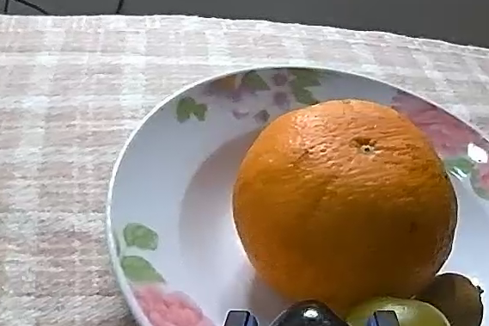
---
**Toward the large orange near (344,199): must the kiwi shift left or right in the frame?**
left

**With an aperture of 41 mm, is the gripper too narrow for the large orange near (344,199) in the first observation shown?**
yes

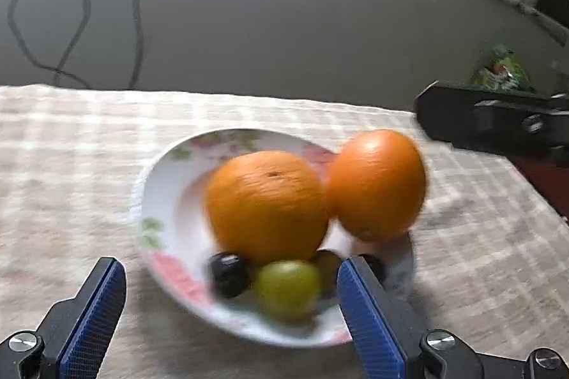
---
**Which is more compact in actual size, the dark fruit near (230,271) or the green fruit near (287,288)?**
the dark fruit

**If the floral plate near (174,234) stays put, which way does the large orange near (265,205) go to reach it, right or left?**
left

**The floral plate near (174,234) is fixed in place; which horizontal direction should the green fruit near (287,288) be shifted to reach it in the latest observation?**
left

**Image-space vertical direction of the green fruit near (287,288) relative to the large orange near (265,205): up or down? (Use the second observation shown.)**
down

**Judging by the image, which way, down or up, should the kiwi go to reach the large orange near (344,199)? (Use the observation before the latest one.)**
up

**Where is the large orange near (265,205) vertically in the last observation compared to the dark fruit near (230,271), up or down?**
up

